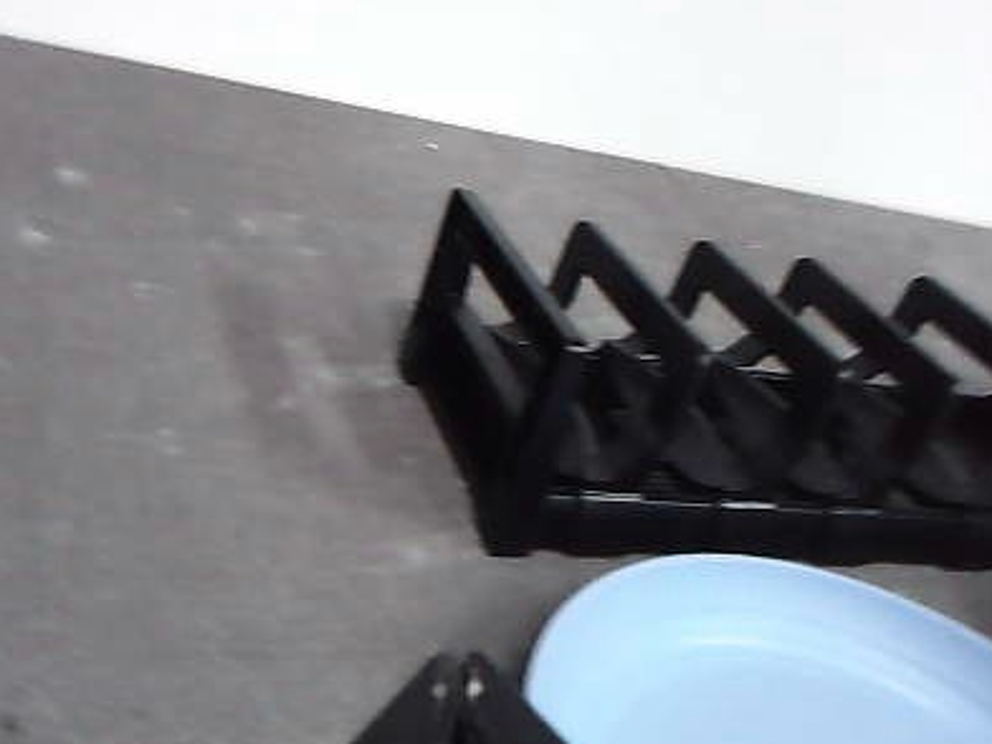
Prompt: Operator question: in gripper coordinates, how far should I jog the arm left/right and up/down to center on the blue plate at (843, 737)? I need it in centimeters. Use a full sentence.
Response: The sideways and vertical offset from the gripper's axis to the blue plate at (843, 737) is 11.2 centimeters to the right and 12.1 centimeters down.

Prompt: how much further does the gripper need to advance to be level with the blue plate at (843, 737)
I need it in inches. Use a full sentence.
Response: The approach depth from the fingertips to the blue plate at (843, 737) is about 6.7 inches.

